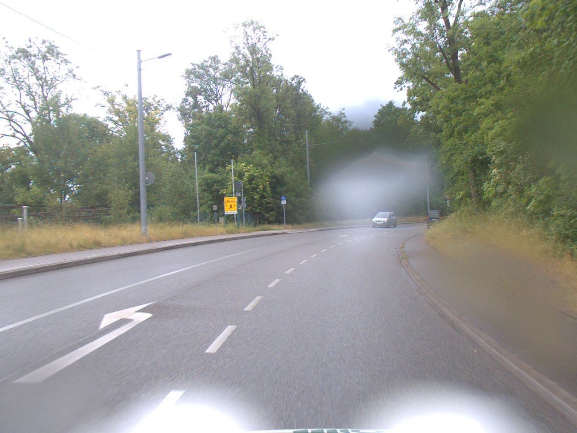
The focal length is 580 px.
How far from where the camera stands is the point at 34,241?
21401 millimetres

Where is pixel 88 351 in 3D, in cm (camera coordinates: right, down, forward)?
(-218, 141, 644)

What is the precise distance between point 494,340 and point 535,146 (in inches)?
323

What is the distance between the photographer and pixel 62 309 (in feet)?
29.9

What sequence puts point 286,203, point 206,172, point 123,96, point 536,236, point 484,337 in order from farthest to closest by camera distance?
point 123,96 > point 206,172 > point 286,203 > point 536,236 > point 484,337

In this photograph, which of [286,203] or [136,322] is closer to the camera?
[136,322]

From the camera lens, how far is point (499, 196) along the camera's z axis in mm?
18632

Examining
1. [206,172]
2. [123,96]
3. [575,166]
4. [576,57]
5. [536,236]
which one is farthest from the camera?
[123,96]

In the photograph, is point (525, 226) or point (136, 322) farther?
point (525, 226)

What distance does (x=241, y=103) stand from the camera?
2320 inches

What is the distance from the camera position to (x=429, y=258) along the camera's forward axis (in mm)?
17994

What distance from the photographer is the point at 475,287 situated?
36.2 ft

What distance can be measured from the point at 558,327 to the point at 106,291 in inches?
317

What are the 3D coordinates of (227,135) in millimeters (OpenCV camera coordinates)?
(-7103, -8946, 67753)

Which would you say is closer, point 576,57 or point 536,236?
point 576,57

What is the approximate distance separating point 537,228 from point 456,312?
4.63 meters

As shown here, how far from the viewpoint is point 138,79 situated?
97.4 feet

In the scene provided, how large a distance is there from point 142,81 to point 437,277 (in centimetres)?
2146

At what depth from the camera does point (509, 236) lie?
1415 cm

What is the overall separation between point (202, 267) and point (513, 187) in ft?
27.9

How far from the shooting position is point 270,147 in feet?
212

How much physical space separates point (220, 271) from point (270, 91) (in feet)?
155

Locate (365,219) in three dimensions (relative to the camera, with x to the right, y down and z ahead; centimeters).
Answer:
(1004, 42, 7519)
